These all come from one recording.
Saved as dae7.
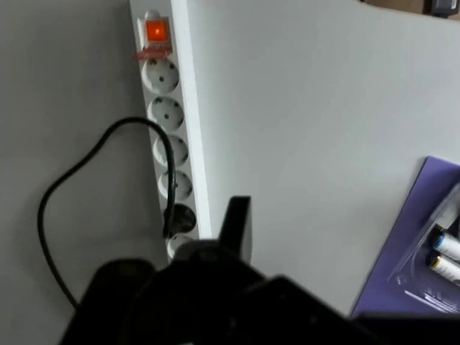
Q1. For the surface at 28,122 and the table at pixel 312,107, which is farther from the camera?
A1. The surface at 28,122

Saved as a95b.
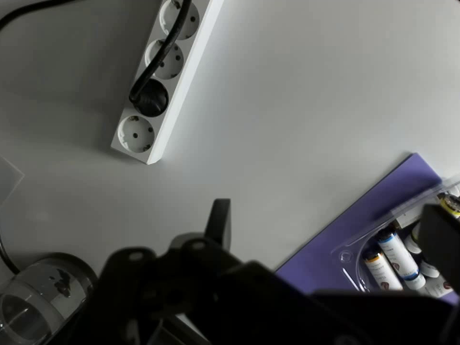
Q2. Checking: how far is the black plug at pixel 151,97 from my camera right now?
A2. Roughly 37.1cm

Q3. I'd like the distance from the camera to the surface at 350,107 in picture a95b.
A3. Roughly 38.3cm

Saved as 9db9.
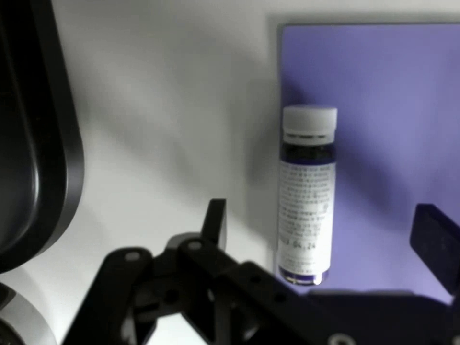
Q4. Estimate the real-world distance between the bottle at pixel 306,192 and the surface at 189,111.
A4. Roughly 6.7cm

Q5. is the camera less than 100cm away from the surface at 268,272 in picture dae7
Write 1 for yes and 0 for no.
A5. 1

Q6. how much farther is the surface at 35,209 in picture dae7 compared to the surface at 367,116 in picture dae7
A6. Roughly 14.7cm

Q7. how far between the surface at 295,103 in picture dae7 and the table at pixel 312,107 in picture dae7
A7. Roughly 2.0cm

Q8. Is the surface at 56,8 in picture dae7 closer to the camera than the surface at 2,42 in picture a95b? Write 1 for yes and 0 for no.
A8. 0

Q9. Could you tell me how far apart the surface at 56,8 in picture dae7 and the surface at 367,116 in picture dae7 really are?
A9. Roughly 36.6cm

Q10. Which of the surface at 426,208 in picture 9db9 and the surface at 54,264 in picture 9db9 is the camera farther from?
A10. The surface at 54,264 in picture 9db9

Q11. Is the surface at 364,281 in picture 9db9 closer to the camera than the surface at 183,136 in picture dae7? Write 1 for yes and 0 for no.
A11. 1

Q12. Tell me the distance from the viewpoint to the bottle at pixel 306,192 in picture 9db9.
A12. Roughly 13.6cm

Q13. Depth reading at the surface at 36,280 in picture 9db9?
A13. Roughly 20.7cm

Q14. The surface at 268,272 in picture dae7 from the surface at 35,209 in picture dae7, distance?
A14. Roughly 31.7cm

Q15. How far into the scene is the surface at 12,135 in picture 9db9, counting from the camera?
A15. Roughly 16.3cm

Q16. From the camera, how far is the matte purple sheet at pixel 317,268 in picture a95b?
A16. Roughly 42.6cm

